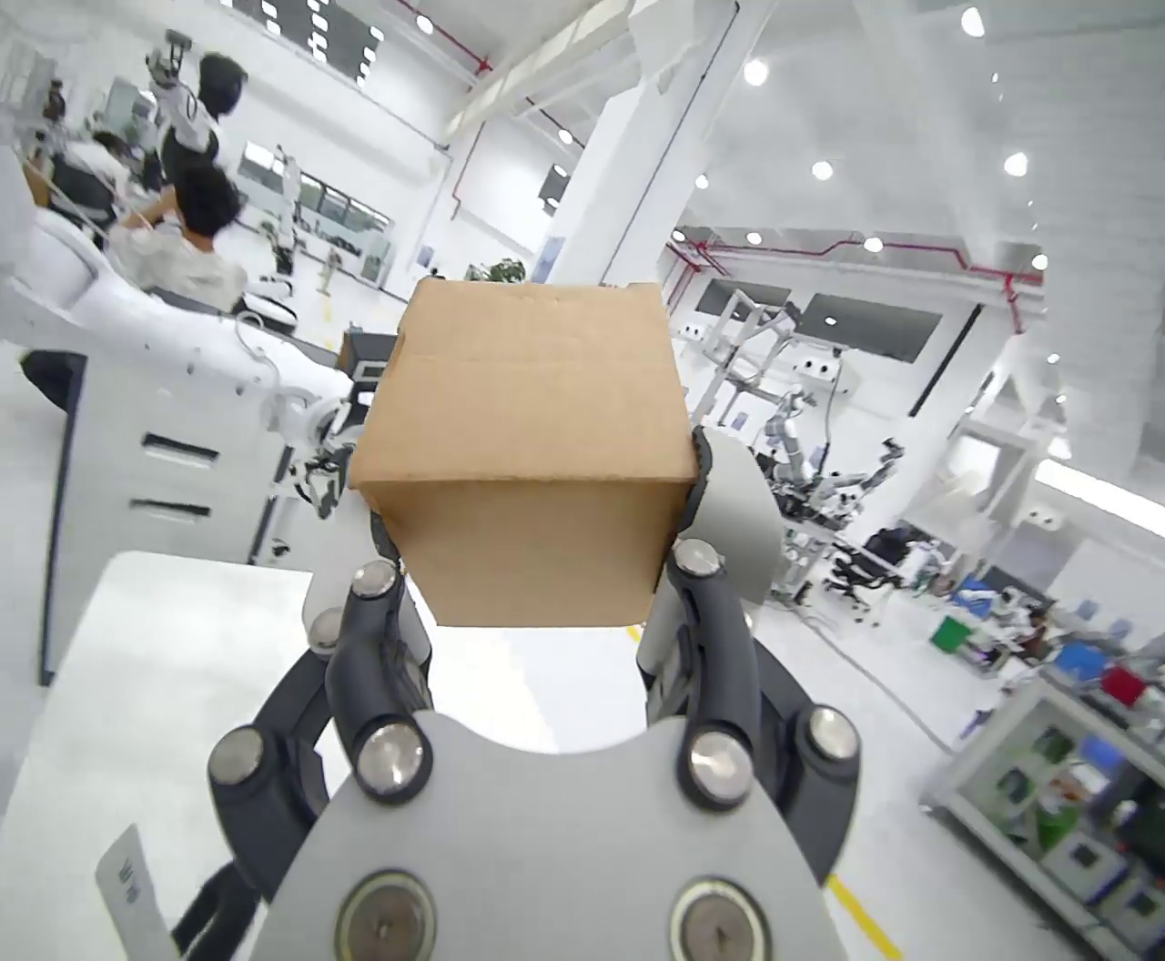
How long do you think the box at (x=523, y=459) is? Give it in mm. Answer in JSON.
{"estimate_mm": 115}
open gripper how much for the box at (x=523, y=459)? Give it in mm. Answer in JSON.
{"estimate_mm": 78}
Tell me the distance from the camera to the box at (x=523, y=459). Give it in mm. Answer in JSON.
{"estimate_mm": 99}
